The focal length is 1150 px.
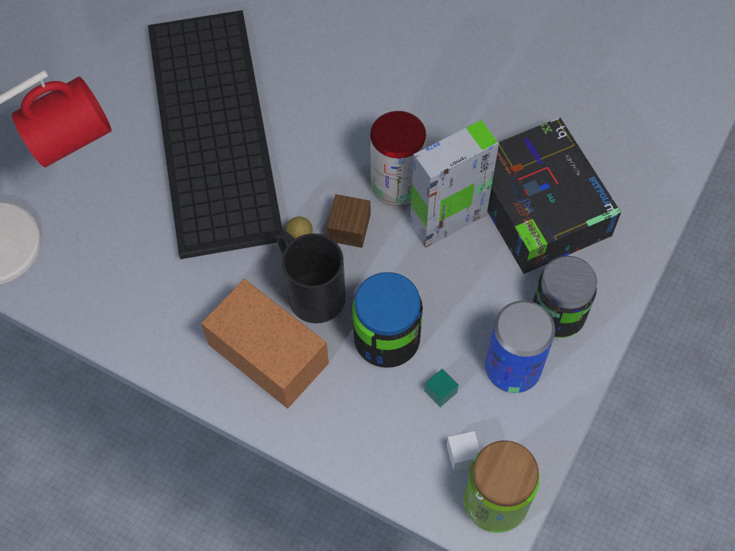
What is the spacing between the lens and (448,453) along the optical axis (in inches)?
51.37

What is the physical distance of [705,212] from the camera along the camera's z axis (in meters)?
2.33

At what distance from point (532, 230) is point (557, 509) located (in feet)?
2.82

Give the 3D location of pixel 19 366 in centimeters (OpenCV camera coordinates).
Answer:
(-66.3, 17.3, 219.4)

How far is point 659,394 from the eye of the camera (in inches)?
84.89

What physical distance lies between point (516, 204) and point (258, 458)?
3.040 feet

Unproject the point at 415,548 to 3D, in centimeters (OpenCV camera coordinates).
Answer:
(8.4, 48.3, 203.6)

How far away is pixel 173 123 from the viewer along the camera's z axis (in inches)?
58.49

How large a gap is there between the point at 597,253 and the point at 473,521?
0.37 metres

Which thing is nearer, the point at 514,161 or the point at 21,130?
the point at 21,130

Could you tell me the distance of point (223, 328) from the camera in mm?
1306

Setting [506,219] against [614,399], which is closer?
[506,219]

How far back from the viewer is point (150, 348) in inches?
53.83

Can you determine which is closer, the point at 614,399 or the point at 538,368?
the point at 538,368

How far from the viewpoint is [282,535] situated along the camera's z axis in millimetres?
2048

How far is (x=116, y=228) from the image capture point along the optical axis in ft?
4.72

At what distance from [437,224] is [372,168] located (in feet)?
0.34
